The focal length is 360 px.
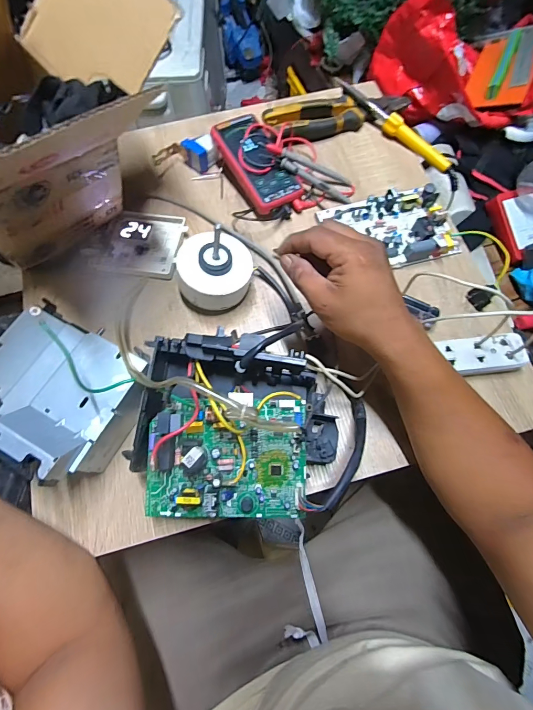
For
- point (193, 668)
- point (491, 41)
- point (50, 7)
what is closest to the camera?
point (50, 7)

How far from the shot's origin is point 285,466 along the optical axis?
36.3 centimetres

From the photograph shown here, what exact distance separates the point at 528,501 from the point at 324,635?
0.30 meters

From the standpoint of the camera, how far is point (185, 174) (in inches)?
21.56

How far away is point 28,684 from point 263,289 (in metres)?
0.44

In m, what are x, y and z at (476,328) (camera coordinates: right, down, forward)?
(0.265, -0.034, 0.454)

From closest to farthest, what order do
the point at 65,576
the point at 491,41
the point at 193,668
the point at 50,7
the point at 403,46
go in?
the point at 65,576
the point at 50,7
the point at 193,668
the point at 403,46
the point at 491,41

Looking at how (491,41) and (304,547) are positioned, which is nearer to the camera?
(304,547)

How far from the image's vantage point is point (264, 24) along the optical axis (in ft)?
4.92

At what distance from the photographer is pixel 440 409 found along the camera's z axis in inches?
13.06

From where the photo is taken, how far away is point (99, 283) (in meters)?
0.48

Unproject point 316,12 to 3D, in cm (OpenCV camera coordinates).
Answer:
(15.1, -104.4, 109.4)

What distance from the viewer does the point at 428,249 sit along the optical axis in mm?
467

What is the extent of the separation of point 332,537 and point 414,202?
1.584 feet

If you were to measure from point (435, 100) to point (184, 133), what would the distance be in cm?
66.1

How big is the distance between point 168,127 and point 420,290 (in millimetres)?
471

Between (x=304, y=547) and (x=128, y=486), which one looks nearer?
(x=128, y=486)

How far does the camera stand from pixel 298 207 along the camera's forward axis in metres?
0.51

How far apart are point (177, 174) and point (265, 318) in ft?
0.92

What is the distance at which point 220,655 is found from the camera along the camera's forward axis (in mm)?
443

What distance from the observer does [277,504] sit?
35.7cm

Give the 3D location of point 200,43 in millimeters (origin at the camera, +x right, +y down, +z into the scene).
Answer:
(-173, -813, 937)

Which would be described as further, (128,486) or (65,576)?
(128,486)
